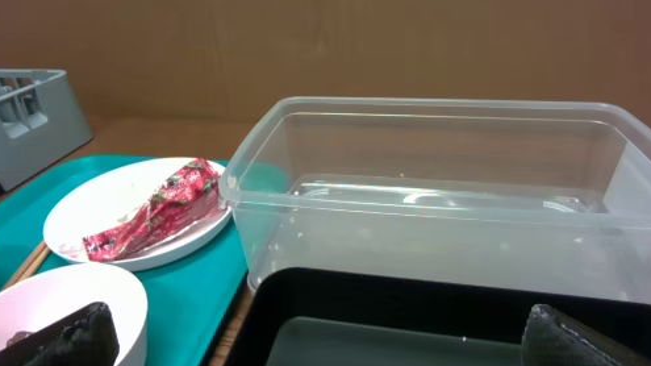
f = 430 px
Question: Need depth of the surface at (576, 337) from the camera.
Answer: 7.8 centimeters

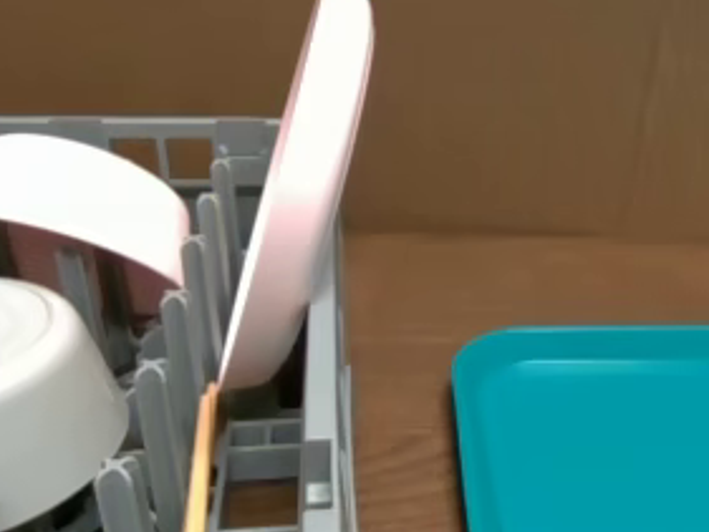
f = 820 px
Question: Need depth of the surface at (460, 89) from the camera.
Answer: 57.7 centimeters

